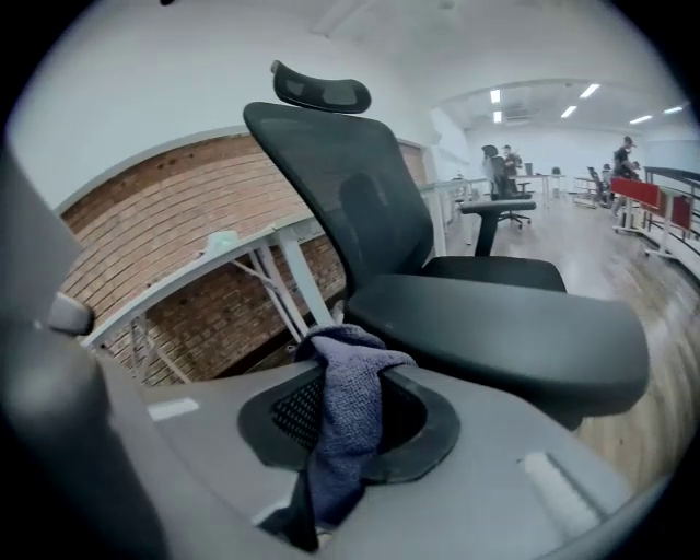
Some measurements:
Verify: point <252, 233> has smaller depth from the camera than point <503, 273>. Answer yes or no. No
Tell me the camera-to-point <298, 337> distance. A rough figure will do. Point <298, 337> sits 104 centimeters from the camera.
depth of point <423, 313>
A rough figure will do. Point <423, 313> appears at a camera distance of 11 centimeters.
